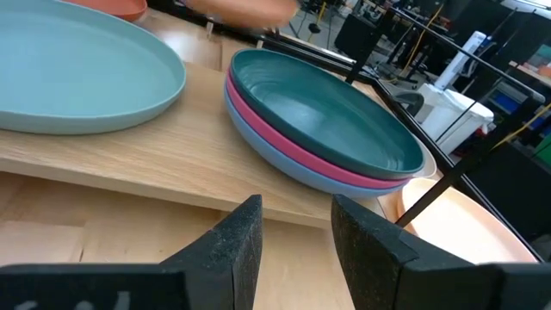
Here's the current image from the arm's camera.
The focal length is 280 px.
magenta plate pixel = [296, 151]
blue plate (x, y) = [284, 164]
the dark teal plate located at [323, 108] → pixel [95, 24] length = 25.9 centimeters
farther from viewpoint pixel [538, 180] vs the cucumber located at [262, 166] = not in frame
